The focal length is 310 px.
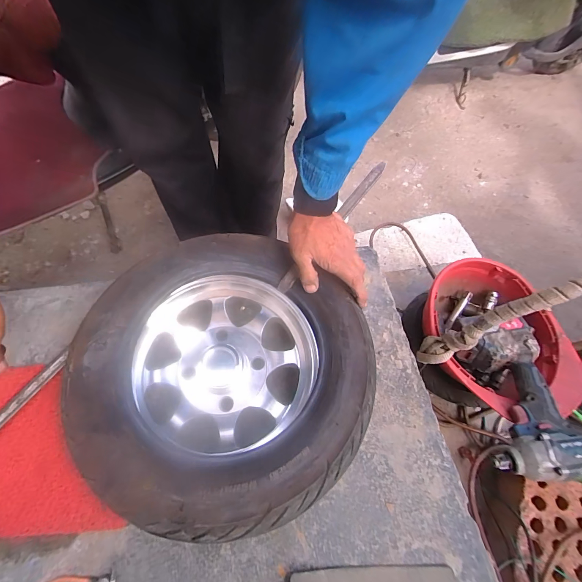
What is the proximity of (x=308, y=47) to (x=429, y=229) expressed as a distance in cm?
73.8

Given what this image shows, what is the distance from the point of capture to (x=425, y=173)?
1260 mm

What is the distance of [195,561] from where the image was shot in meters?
0.395

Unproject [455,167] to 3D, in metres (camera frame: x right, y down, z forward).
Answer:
(0.674, -0.507, 1.283)

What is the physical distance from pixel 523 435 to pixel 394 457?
17.7 centimetres

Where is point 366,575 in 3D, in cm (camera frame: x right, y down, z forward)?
(9.5, 35.7, 39.2)

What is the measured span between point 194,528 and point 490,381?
1.745 ft

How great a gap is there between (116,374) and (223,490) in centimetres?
18.9

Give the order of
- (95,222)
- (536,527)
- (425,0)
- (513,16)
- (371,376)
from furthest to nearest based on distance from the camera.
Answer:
(513,16)
(95,222)
(536,527)
(371,376)
(425,0)

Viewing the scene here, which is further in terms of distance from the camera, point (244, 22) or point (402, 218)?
point (402, 218)

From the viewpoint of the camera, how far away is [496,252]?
1.060 meters

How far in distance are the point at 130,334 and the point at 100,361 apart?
0.152 feet

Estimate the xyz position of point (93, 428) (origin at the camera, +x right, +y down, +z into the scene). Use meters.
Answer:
(-0.219, 0.152, 0.347)

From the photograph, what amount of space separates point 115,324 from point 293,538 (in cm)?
36.5

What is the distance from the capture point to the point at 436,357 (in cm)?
50.5

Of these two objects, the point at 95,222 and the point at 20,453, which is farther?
the point at 95,222

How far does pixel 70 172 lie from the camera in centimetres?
78.7

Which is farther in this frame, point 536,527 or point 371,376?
point 536,527

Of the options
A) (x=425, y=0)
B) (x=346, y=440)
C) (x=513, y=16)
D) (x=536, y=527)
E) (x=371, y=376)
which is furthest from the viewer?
(x=513, y=16)

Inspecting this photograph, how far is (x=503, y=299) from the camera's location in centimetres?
59.6

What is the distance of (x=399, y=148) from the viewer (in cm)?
130.1

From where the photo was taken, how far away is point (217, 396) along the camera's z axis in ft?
1.450

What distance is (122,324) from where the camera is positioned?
41.3 centimetres
